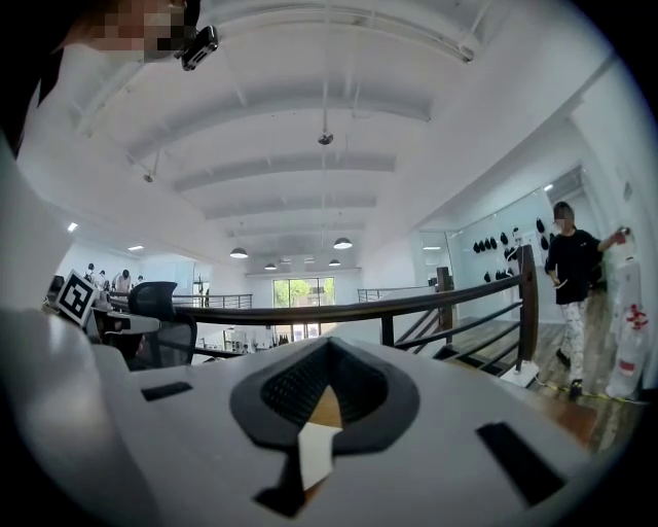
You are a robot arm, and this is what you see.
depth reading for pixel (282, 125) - 215 centimetres
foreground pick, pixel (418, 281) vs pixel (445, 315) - pixel (445, 315)
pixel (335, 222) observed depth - 598 centimetres
